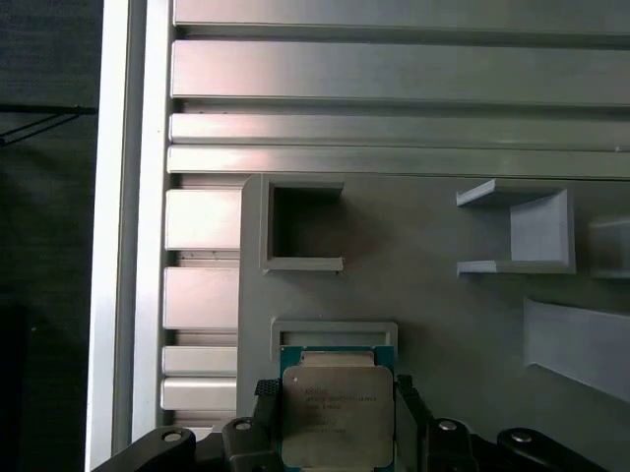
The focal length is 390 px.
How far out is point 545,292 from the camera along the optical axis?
0.194 metres

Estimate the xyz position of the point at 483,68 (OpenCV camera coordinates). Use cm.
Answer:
(9.1, -9.2, 20.7)

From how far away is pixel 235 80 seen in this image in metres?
0.204

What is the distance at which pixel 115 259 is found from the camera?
19.8 cm

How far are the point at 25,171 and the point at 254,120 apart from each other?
1.147m

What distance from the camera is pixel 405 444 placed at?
0.431ft

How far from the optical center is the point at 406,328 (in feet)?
0.627

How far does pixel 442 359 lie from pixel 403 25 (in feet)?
0.575

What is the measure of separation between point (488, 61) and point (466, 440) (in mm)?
190

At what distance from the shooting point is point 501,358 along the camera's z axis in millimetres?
191

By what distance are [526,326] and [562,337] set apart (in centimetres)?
2.5

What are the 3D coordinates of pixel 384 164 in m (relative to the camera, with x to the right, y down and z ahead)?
(0.037, -0.039, 0.203)

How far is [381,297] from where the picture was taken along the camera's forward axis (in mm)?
192

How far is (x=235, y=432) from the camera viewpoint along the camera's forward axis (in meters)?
0.109

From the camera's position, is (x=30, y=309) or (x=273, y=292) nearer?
(x=273, y=292)

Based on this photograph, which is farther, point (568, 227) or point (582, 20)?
point (582, 20)

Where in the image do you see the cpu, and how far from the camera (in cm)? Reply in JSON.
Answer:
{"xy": [337, 418], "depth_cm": 14.6}

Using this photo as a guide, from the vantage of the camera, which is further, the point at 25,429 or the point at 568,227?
the point at 25,429
